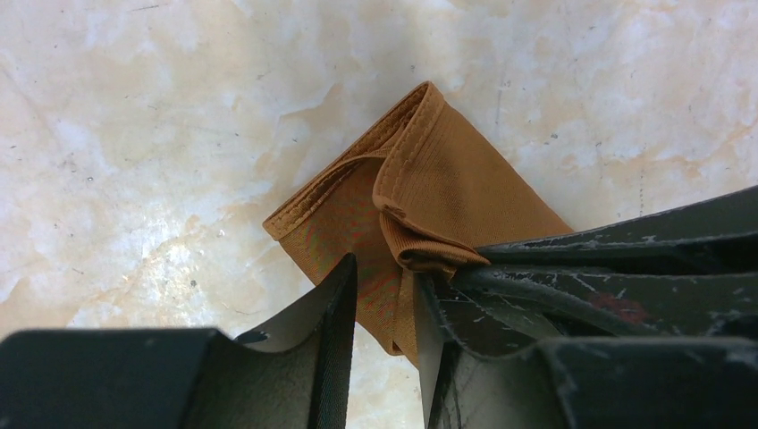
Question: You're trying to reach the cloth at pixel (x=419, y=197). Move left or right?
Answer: Right, no doubt.

